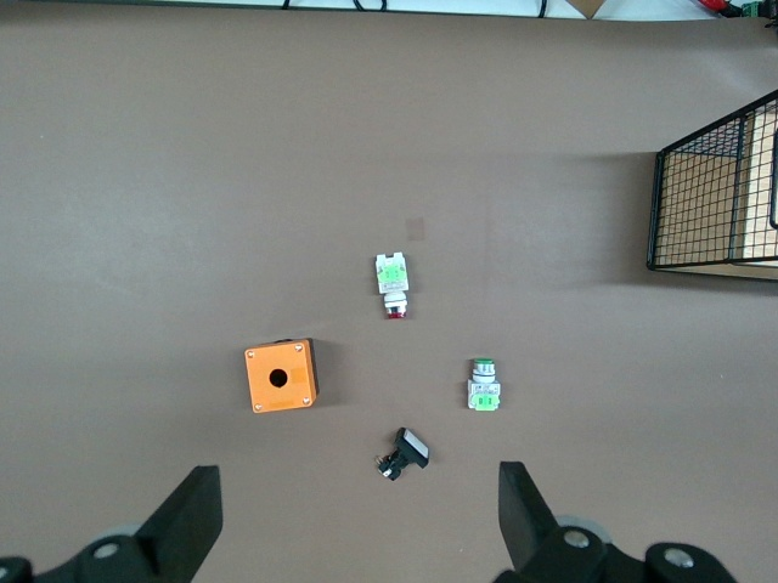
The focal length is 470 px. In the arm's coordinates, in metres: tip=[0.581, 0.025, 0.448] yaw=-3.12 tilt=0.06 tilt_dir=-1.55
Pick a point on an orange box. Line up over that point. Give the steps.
Orange box: pixel (282, 367)
Going straight down, the gripper lands at: (385, 333)
Error right in the picture ≈ -0.122 m
Error up in the picture ≈ -0.030 m
Picture right, in the arm's axes = (cos(yaw), sin(yaw)) = (cos(-3.12), sin(-3.12)) = (-1.000, -0.022)
Picture up, in the arm's axes = (-sin(yaw), cos(yaw)) = (0.022, -1.000)
Move = error right × picture right + error up × picture up = -0.122 × (-1.000, -0.022) + (-0.030) × (0.022, -1.000) = (0.121, 0.033) m
New position = tip + move = (0.581, 0.025) + (0.121, 0.033) = (0.702, 0.058) m
Distance to move = √(0.121² + 0.033²) = 0.125 m
Lined up before the move (within 0.02 m)? 0.125 ≥ 0.02, so no
